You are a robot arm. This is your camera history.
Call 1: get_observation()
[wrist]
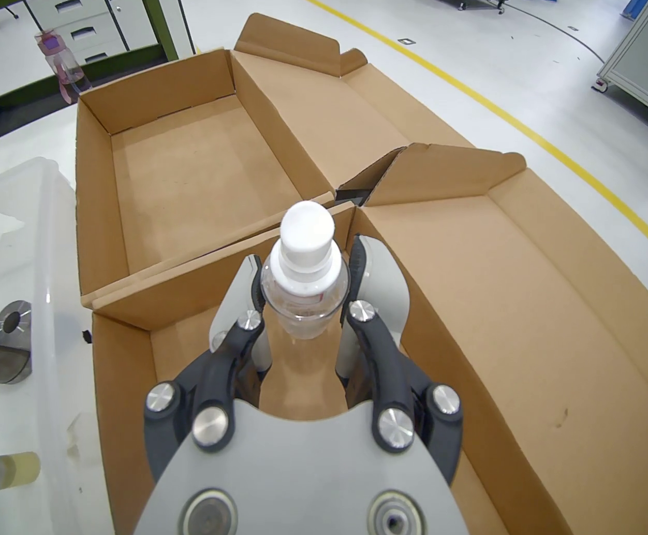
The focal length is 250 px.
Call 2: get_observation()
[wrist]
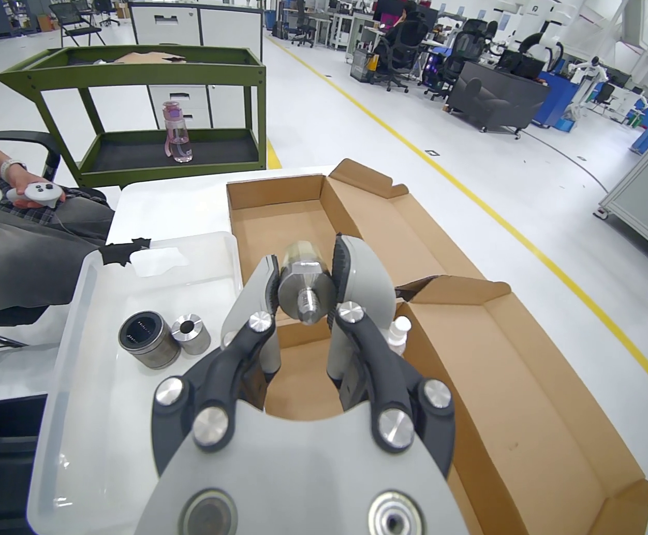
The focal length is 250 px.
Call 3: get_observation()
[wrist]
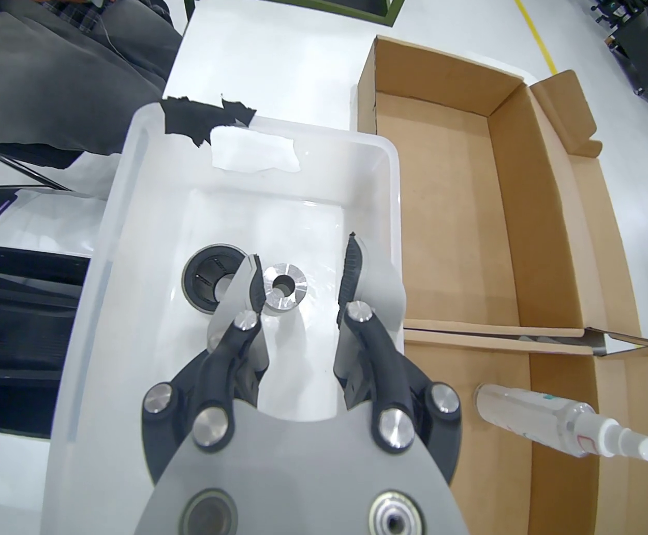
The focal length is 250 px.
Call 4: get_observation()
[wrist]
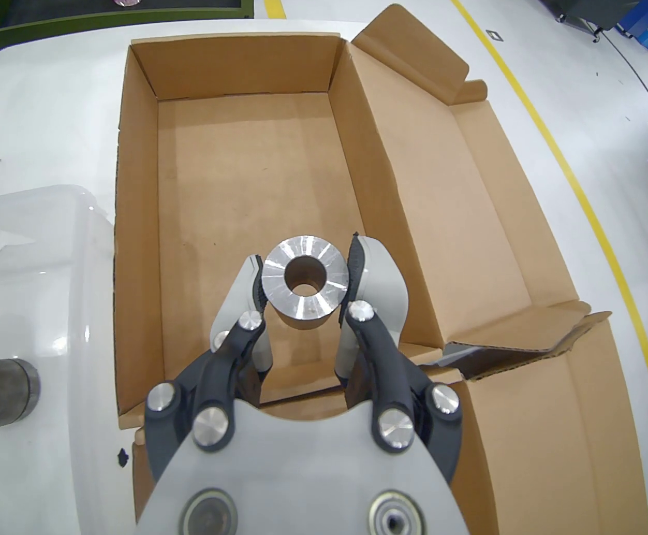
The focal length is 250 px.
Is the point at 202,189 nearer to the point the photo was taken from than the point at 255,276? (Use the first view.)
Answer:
No.
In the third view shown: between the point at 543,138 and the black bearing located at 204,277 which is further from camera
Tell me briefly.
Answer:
Looks like the point at 543,138.
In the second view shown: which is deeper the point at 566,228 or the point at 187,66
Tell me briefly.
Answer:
The point at 566,228.
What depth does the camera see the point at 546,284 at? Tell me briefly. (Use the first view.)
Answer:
23.8 cm from the camera.
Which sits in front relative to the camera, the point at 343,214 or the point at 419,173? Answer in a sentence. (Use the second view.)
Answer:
The point at 343,214 is the nearer one.
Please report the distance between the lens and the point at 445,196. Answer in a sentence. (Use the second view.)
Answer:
That's 182.3 cm.
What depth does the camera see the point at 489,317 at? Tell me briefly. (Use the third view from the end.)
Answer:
44.6 cm.
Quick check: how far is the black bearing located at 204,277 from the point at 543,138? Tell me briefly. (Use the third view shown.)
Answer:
Estimated: 40.2 cm.
